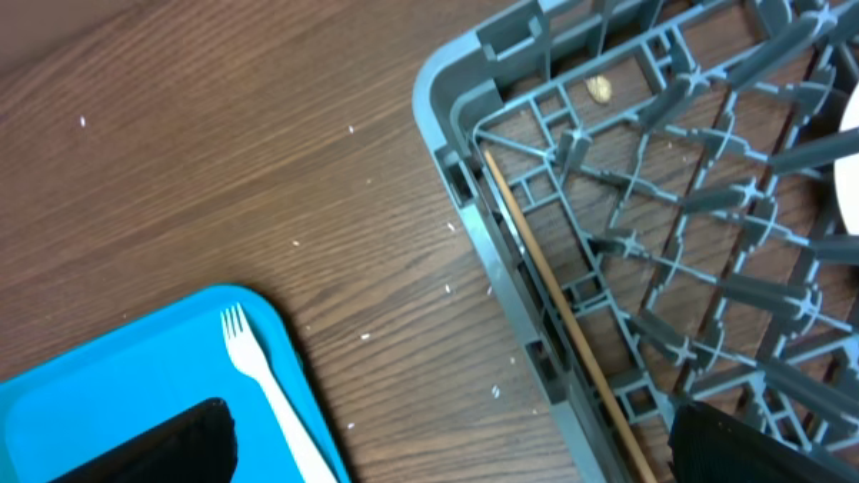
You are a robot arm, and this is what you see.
Suppose two copies of the fork at (246,352) slid sideways at the same speed in opposite directions. Which way, right or left, is the one that exits the photo last going?
right
If the thin wooden stick at (569,320) and the fork at (246,352) swapped places, which one would move leftward in the picture, the thin wooden stick at (569,320) or the fork at (246,352)?
the thin wooden stick
